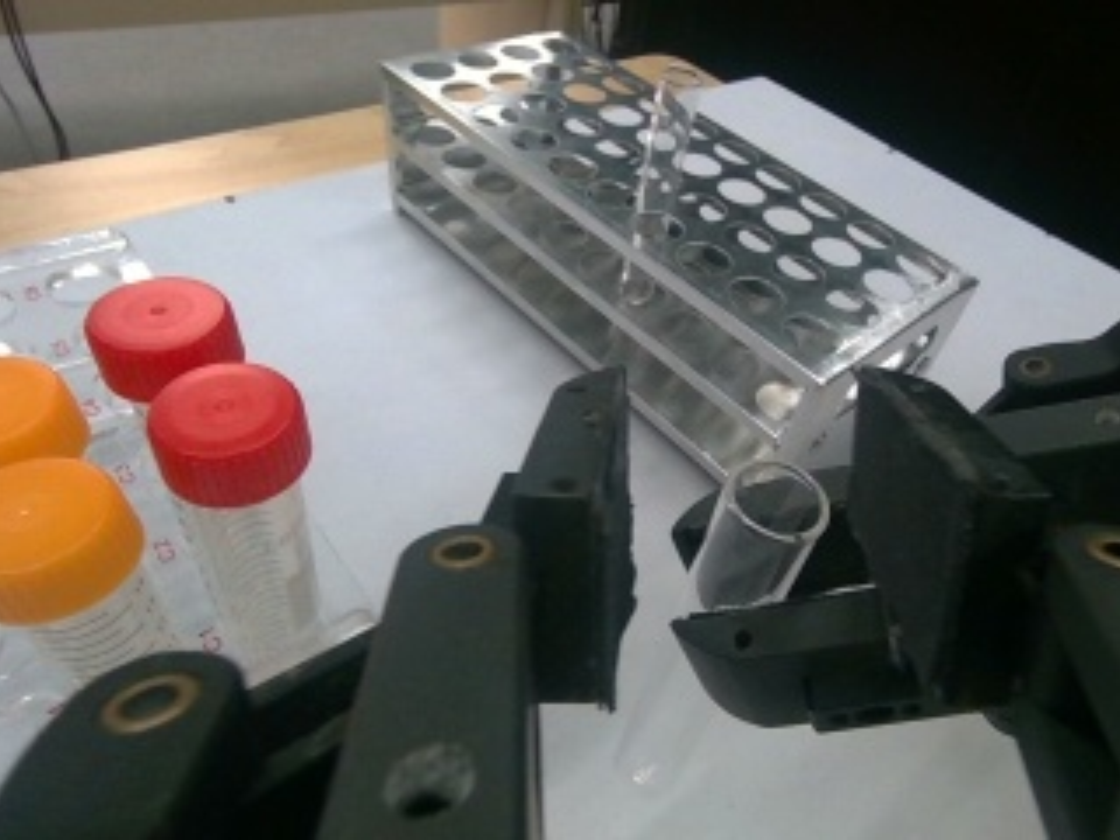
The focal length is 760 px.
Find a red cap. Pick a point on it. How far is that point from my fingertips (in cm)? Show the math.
Where the fingertips would meet: pixel (734, 463), depth ≈ 11.2 cm
Red cap: pixel (229, 428), depth ≈ 10.7 cm
Forward = object depth - fingertip depth = 10.7 - 11.2 = -0.5 cm
Right of the fingertips ≈ -7.2 cm
Down from the fingertips ≈ -0.5 cm
Distance = sqrt(forward^2 + right^2 + down^2) = sqrt((-0.5)^2 + (-7.2)^2 + (-0.5)^2) = 7.2 cm
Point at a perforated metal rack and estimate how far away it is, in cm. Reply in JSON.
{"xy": [705, 271], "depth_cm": 25.2}
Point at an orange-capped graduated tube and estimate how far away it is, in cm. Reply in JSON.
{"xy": [40, 533], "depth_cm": 9.8}
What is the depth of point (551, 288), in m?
0.318
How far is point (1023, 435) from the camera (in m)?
0.119
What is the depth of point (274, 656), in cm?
14.4
